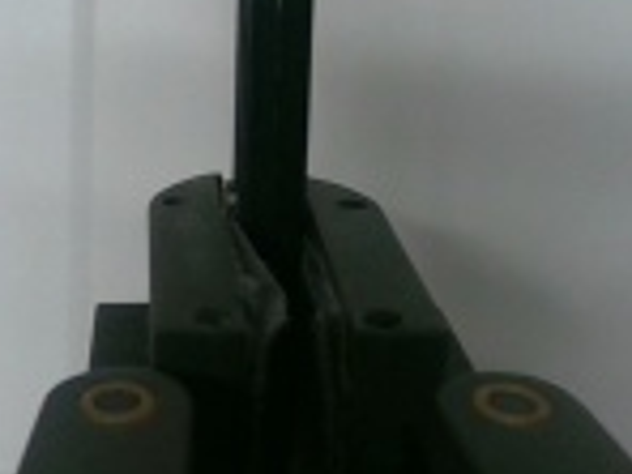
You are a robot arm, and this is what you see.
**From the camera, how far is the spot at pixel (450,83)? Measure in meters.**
0.145 m

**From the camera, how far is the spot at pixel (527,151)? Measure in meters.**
0.144 m

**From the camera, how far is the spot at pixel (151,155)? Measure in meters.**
0.152 m

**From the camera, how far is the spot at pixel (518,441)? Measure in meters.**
0.071 m

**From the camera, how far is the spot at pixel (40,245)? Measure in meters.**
0.157 m

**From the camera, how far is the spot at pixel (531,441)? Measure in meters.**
0.071 m

